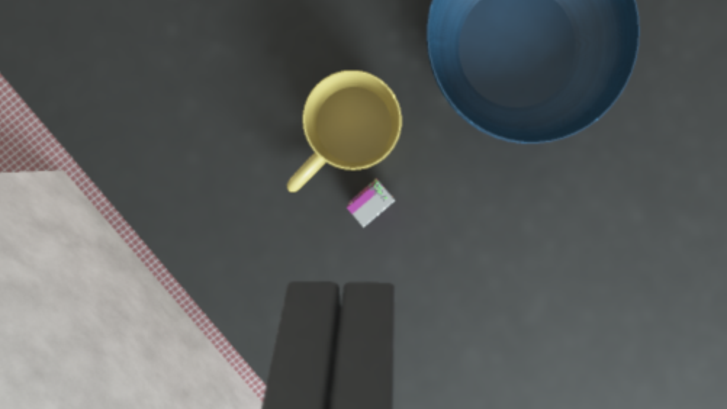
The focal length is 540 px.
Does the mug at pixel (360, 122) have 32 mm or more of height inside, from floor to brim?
yes

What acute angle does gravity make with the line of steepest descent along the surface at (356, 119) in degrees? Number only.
90

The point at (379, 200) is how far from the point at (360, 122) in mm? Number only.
91

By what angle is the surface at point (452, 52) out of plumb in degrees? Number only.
57

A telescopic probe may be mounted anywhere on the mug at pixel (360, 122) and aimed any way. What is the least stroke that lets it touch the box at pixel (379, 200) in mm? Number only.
14

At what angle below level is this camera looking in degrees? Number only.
85

